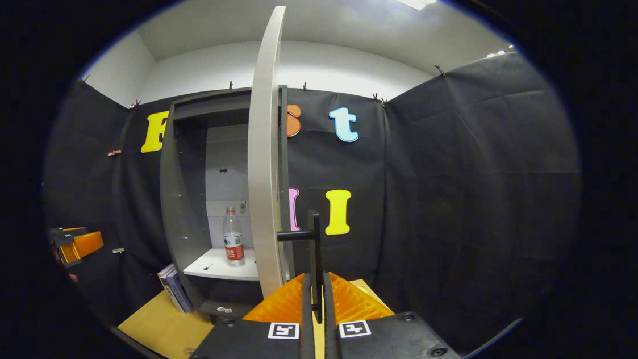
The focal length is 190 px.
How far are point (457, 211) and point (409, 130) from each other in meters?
0.575

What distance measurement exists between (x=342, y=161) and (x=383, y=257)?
31.38 inches

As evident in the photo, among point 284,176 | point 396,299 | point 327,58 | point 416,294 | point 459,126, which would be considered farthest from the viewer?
point 327,58

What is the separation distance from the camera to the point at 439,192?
0.728 m

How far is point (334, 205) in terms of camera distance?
1.076 metres

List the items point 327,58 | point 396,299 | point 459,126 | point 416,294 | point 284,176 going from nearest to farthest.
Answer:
point 284,176 → point 459,126 → point 416,294 → point 396,299 → point 327,58

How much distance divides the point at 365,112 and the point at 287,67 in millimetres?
701

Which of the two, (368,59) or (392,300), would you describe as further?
(368,59)

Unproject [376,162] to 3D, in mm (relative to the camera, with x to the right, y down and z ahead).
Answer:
(383, -133, 1154)

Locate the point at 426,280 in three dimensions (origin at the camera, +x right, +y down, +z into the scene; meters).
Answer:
(0.588, 0.596, 0.702)

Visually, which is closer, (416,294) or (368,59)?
(416,294)

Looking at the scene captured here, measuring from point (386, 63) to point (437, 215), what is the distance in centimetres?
180.7

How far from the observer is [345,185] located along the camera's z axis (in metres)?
1.094

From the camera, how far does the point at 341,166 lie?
3.574ft

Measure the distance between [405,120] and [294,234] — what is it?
1080 millimetres

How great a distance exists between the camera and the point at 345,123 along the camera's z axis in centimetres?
110.1

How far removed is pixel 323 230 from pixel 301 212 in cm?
19.2

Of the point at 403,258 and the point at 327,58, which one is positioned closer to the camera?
the point at 403,258

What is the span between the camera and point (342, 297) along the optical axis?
86 millimetres

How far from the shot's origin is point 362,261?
1.116 meters

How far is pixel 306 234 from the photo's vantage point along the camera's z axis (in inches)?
5.12

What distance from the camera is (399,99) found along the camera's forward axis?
0.981 m

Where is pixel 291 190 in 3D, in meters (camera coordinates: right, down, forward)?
(-0.154, 0.066, 0.994)
